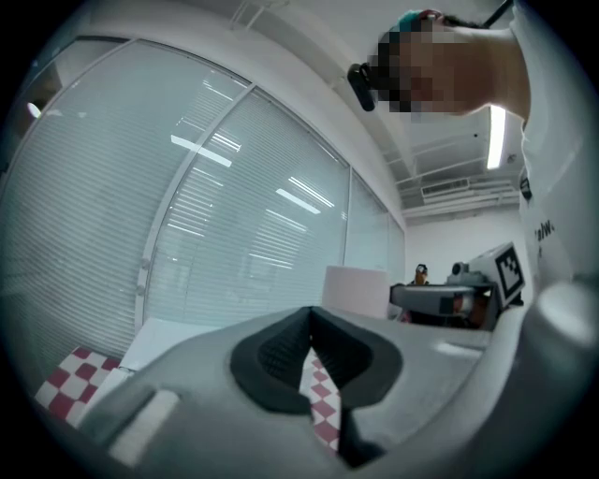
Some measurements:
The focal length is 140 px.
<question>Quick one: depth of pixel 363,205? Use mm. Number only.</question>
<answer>1592</answer>
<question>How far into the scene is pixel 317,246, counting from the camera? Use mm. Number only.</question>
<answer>1030</answer>
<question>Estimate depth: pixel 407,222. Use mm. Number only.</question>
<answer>3088</answer>
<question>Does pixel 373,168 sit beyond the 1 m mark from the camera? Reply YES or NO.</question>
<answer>YES.</answer>
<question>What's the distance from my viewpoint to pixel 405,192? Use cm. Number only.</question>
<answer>295.3</answer>
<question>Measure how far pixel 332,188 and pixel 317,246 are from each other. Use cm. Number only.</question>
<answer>57.1</answer>
